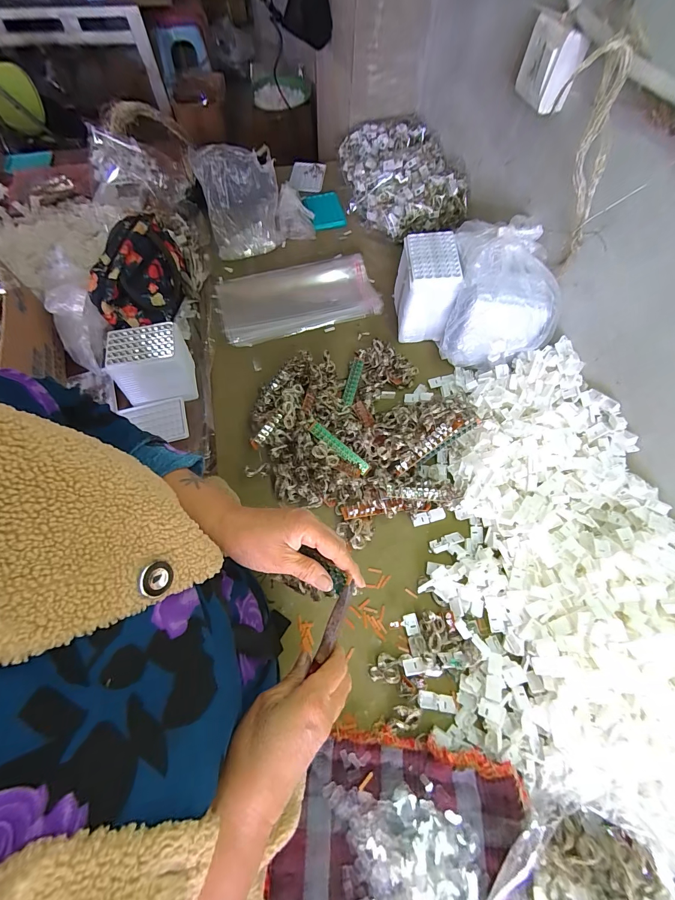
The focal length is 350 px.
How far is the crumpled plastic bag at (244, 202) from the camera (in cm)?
79.3
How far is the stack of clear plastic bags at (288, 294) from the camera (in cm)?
76.9
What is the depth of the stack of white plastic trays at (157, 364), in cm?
67.7
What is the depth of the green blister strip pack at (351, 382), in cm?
67.7
